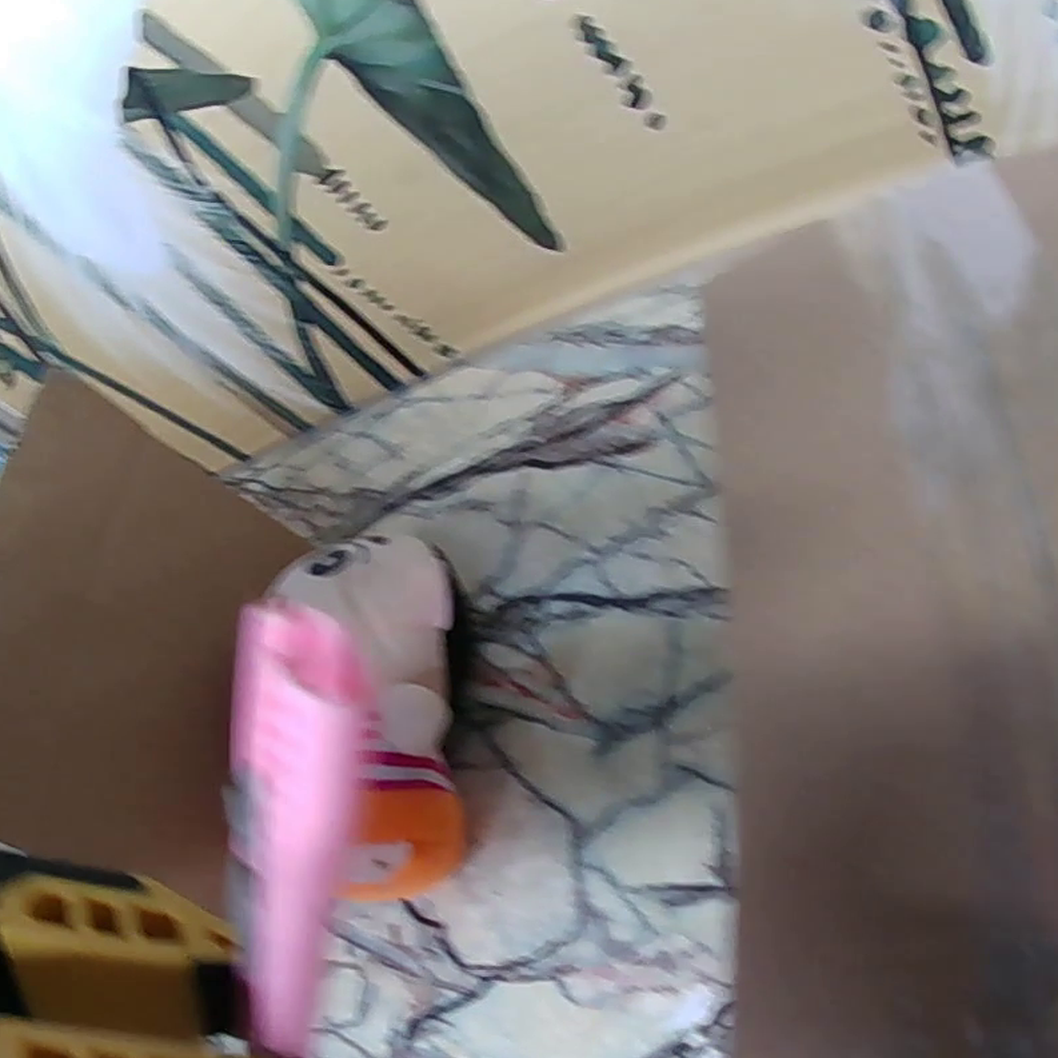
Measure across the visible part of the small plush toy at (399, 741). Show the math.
True span ≈ 15.8 cm
Endpoints: (349, 541), (436, 884)
Span in the image = √((436 − 349)² + (884 − 541)²) = 354 px
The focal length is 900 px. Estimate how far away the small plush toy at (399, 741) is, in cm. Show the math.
Depth = focal length × true span / span in the image = 900 × 15.8 / 354 = 40.2 cm
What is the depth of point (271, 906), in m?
0.14
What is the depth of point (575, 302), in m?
0.54
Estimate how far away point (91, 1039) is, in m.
0.14
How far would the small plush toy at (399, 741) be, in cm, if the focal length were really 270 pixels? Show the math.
Depth = focal length × true span / span in the image = 270 × 15.8 / 354 = 12.1 cm
